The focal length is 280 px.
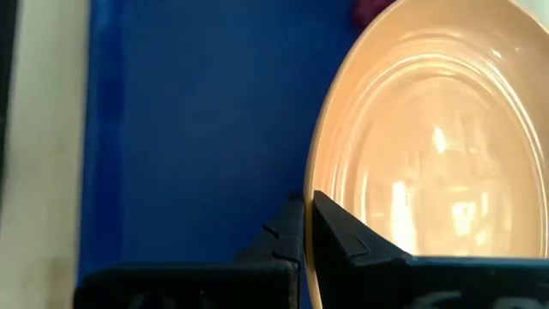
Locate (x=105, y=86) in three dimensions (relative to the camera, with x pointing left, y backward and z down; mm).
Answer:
(143, -228, -57)

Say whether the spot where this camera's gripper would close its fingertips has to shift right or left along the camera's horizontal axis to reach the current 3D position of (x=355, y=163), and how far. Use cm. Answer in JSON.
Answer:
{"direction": "right", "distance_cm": 2.6}

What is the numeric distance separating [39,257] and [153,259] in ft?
0.277

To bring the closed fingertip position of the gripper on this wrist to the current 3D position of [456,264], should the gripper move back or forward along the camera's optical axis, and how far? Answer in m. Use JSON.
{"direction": "back", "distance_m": 0.074}

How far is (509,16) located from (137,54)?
27.3cm

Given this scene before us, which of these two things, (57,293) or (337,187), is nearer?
(337,187)

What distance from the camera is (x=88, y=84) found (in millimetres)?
219

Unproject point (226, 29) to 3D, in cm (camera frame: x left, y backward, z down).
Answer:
(5.1, -26.6, -12.1)

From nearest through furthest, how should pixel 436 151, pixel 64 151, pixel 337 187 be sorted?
pixel 337 187 < pixel 436 151 < pixel 64 151

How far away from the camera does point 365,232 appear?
2.79 inches

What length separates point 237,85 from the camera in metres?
0.259

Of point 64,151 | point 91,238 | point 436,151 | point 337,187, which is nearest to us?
point 337,187

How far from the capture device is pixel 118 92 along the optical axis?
238 mm

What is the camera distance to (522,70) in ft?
0.519

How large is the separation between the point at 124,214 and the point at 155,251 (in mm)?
40

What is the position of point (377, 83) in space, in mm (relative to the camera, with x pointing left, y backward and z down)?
(-49, -138, -36)

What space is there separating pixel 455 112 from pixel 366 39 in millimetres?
74

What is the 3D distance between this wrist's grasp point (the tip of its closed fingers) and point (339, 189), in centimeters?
2.4

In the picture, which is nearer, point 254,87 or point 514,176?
point 514,176

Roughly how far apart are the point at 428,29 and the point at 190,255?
229 millimetres

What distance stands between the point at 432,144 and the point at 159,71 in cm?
22.7

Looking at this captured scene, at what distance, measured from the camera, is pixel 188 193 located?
0.780 feet

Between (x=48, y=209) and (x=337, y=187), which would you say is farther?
(x=48, y=209)

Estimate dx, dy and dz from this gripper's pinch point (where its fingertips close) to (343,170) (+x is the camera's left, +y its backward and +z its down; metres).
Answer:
(-0.019, -0.019, -0.012)

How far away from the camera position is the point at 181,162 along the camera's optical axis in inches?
9.49

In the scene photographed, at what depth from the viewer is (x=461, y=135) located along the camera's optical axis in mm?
154

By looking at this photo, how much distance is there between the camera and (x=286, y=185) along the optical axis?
9.85 inches
